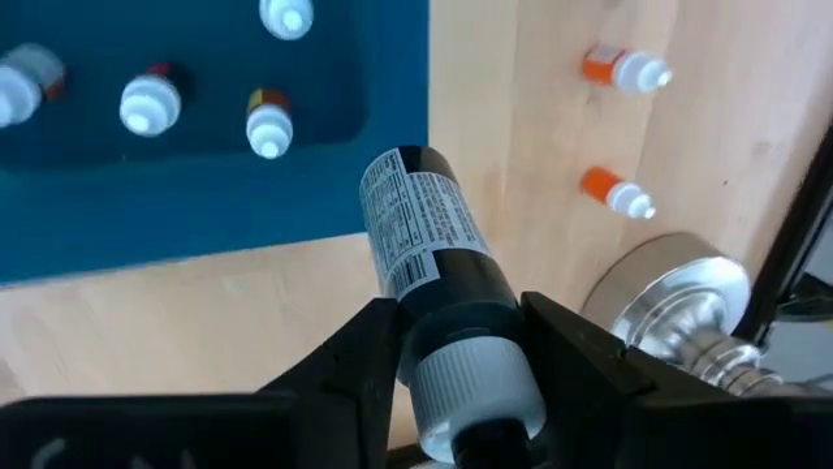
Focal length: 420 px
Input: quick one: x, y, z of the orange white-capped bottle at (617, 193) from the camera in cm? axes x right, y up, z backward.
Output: (11.4, 2.4, -24.0)
